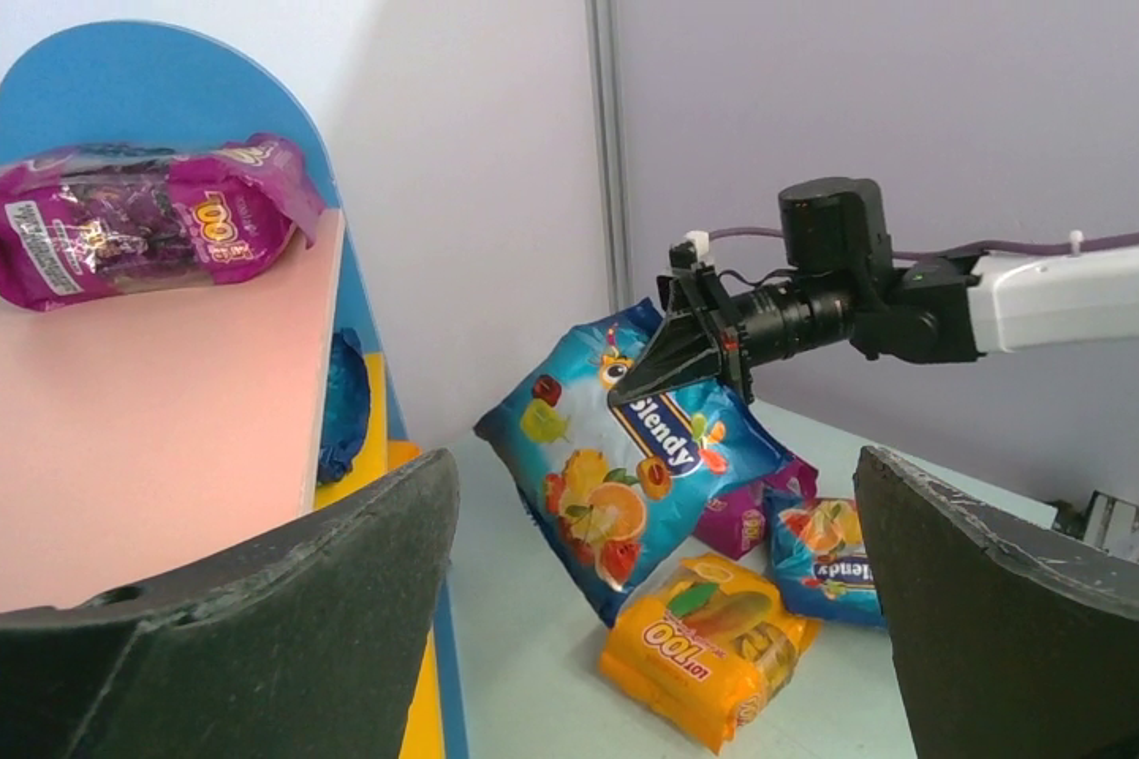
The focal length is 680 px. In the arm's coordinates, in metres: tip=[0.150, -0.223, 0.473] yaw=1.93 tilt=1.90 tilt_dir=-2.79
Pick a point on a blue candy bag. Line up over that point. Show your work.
Blue candy bag: pixel (619, 470)
Going straight down, the gripper lands at: (666, 668)
Error right in the picture ≈ -0.034 m
Error up in the picture ≈ 0.238 m
Picture right, in the arm's axes = (cos(yaw), sin(yaw)) = (cos(1.93), sin(1.93)) = (-0.352, 0.936)
Picture up, in the arm's axes = (-sin(yaw), cos(yaw)) = (-0.936, -0.352)
Move = error right × picture right + error up × picture up = -0.034 × (-0.352, 0.936) + 0.238 × (-0.936, -0.352) = (-0.211, -0.116) m
Target = tip + move = (0.150, -0.223) + (-0.211, -0.116) = (-0.061, -0.339) m
Distance to move = √((-0.211)² + (-0.116)²) = 0.241 m
Lined up to begin with (within 0.02 m)? 0.241 ≥ 0.02, so no
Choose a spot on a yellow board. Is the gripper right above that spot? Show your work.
Yellow board: pixel (372, 459)
Going straight down, the gripper lands at: (666, 668)
Error right in the picture ≈ -0.206 m
Error up in the picture ≈ 0.254 m
Picture right, in the arm's axes = (cos(yaw), sin(yaw)) = (cos(1.93), sin(1.93)) = (-0.352, 0.936)
Picture up, in the arm's axes = (-sin(yaw), cos(yaw)) = (-0.936, -0.352)
Move = error right × picture right + error up × picture up = -0.206 × (-0.352, 0.936) + 0.254 × (-0.936, -0.352) = (-0.165, -0.282) m
Target = tip + move = (0.150, -0.223) + (-0.165, -0.282) = (-0.015, -0.505) m
Distance to move = √((-0.165)² + (-0.282)²) = 0.327 m
Lined up (within 0.02 m)? 0.327 ≥ 0.02, so no
